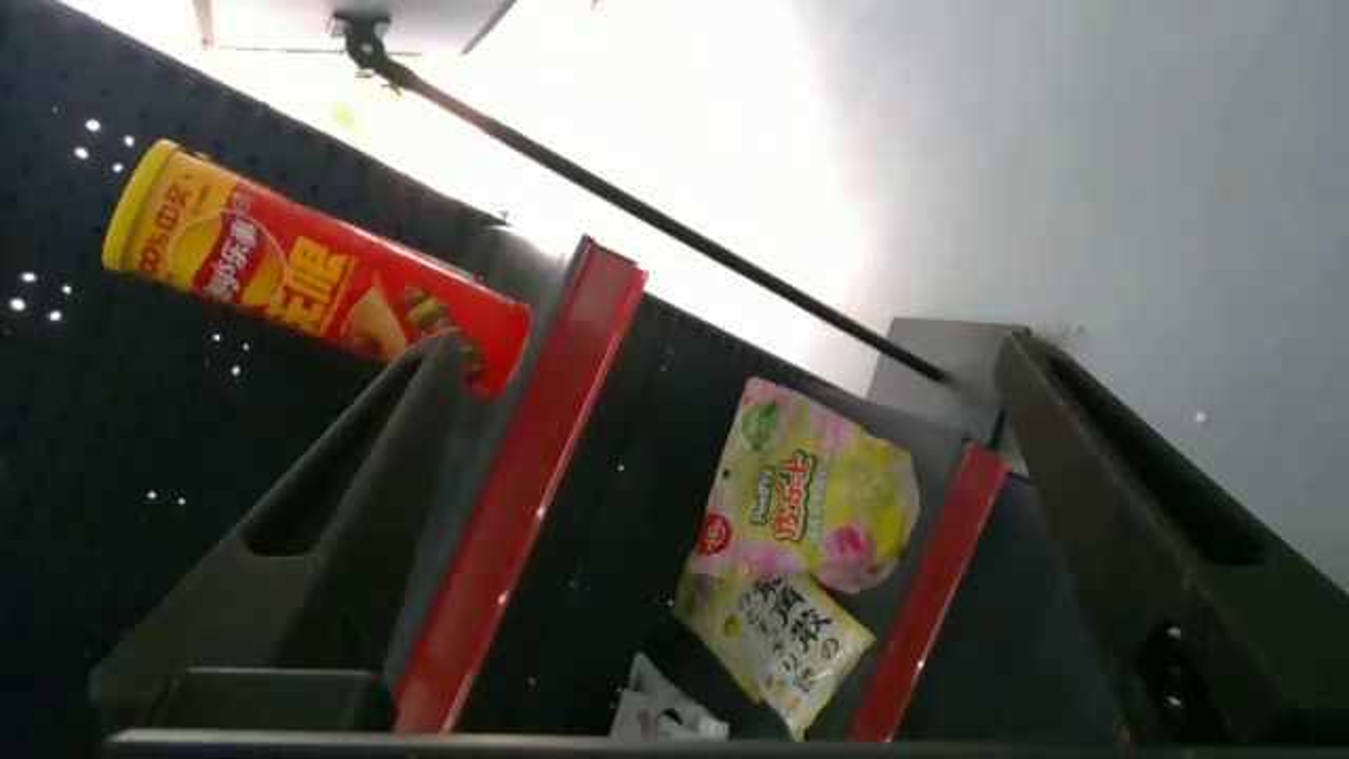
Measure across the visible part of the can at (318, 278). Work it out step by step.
Physical size ≈ 6.2 cm
Opposite edges: (301, 330), (339, 220)
Size in the image = √((339 - 301)² + (330 - 220)²) = 116 px
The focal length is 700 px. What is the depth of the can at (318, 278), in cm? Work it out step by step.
Distance from the camera = focal length × physical size / size in the image = 700 × 6.2 / 116 = 37.4 cm
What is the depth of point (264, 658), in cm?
6.6
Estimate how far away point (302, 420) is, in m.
0.639
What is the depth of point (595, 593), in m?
0.834
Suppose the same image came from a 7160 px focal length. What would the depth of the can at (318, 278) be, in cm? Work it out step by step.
Distance from the camera = focal length × physical size / size in the image = 7160 × 6.2 / 116 = 382.7 cm
